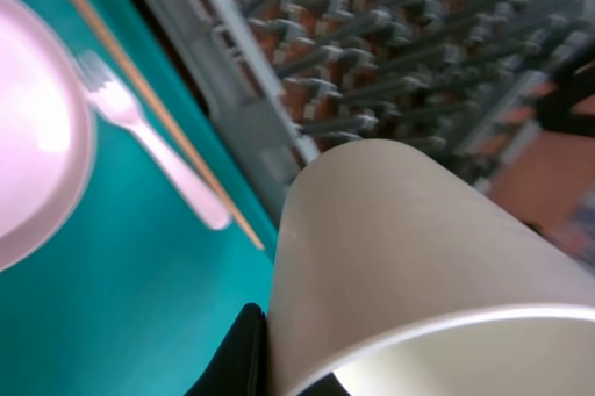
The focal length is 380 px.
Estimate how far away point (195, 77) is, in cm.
26.5
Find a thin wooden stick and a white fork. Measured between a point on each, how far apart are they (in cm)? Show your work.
Thin wooden stick: at (117, 48), depth ≈ 26.2 cm
White fork: at (112, 99), depth ≈ 26.0 cm
Offset across the image ≈ 3.6 cm
Depth offset = 26.2 - 26.0 = 0.2 cm
Total distance = sqrt(offset across the image^2 + depth offset^2) = sqrt(3.6^2 + 0.2^2) = 3.6 cm
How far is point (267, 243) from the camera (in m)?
0.32
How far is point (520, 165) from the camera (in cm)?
50.9
